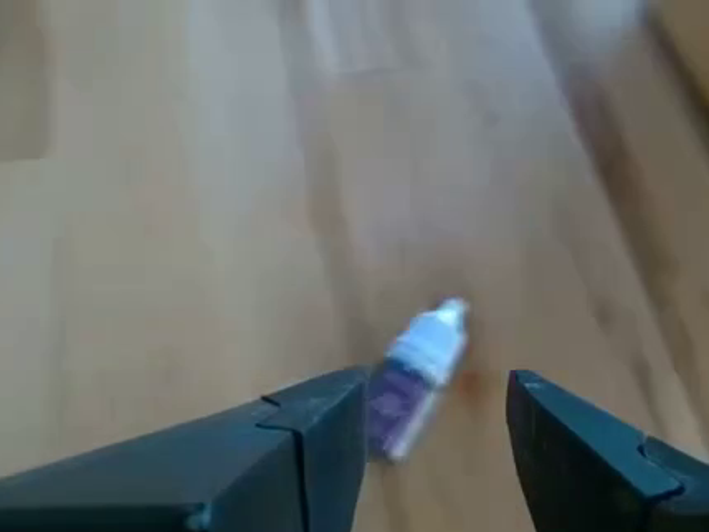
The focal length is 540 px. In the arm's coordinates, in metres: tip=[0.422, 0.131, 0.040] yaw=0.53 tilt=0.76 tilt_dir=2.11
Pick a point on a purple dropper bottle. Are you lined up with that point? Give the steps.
Purple dropper bottle: at (413, 377)
Where the gripper would land if lowered vertically: (433, 429)
Error right in the picture ≈ -0.006 m
Error up in the picture ≈ 0.010 m
Picture right, in the arm's axes = (cos(yaw), sin(yaw)) = (cos(0.53), sin(0.53)) = (0.863, 0.506)
Picture up, in the arm's axes = (-sin(yaw), cos(yaw)) = (-0.506, 0.863)
Move = error right × picture right + error up × picture up = -0.006 × (0.863, 0.506) + 0.010 × (-0.506, 0.863) = (-0.010, 0.006) m
Goal = tip + move = (0.422, 0.131) + (-0.010, 0.006) = (0.412, 0.137) m
Distance to move = √((-0.010)² + 0.006²) = 0.012 m
Lined up (within 0.02 m)? 0.012 < 0.02, so yes
